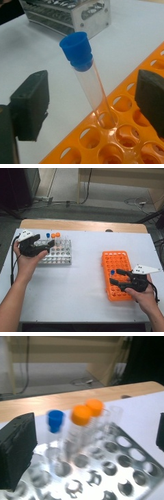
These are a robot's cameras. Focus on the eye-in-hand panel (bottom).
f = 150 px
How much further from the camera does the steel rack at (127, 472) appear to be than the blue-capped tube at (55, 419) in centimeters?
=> 2.8cm
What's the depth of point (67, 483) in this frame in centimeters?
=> 14.4cm
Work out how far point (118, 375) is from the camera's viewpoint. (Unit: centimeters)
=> 193.1cm
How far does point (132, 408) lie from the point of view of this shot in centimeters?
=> 41.6cm
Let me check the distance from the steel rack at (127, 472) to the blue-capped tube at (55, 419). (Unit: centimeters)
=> 10.0cm
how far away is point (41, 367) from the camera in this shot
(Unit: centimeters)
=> 219.1cm
